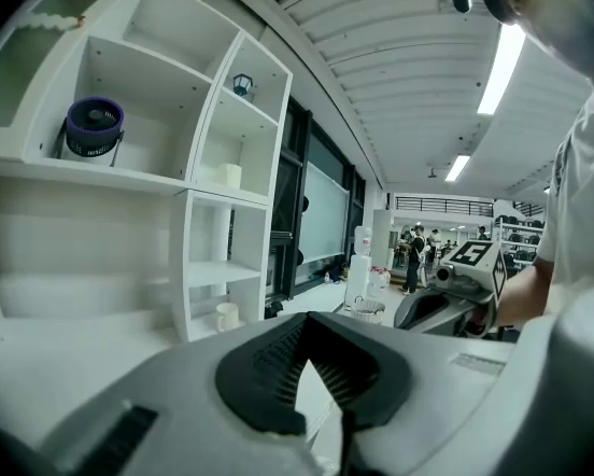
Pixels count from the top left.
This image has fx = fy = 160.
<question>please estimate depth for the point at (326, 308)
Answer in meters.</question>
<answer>Approximately 1.871 m</answer>
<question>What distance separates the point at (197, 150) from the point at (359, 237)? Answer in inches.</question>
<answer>Approximately 96.2 in</answer>
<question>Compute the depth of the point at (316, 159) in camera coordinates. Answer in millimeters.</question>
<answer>Approximately 2124 mm</answer>
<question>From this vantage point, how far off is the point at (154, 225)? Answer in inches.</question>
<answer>Approximately 19.6 in</answer>
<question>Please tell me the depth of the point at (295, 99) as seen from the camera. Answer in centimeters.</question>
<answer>Approximately 147.5 cm</answer>
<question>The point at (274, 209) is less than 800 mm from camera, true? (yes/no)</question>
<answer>No</answer>
